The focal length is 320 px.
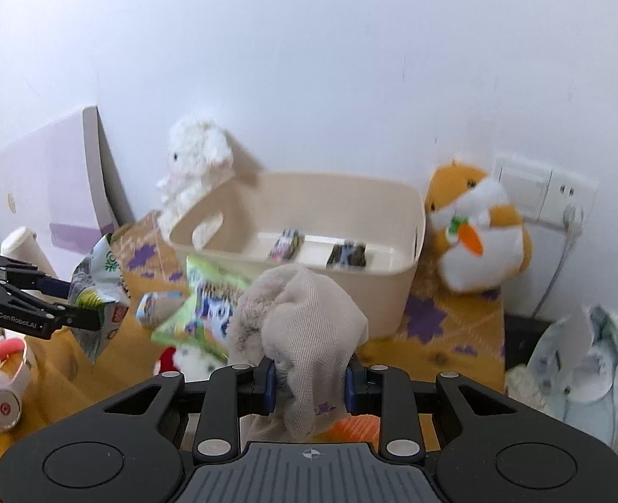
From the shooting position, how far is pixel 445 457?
0.047 metres

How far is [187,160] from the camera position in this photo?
463 millimetres

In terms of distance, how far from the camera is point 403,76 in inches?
14.45

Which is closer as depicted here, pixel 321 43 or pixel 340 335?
pixel 340 335

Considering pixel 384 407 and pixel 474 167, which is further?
pixel 474 167

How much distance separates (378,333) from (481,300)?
167 mm

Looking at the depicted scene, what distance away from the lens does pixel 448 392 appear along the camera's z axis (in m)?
0.073

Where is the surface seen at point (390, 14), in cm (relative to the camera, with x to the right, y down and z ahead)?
(10.6, -31.6, 32.4)

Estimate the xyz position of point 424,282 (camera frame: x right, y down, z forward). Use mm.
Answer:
(164, 42, 427)

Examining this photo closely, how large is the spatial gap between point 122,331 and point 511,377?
54.4 centimetres

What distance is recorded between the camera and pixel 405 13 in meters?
0.312

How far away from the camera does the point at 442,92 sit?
1.138ft

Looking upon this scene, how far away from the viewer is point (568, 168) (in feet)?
0.935

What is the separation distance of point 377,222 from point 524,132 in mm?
254

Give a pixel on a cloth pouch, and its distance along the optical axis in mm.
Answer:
(300, 322), 113 mm

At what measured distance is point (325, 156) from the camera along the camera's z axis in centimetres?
48.4

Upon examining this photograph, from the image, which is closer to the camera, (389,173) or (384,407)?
(384,407)

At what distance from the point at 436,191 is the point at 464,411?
36.6cm
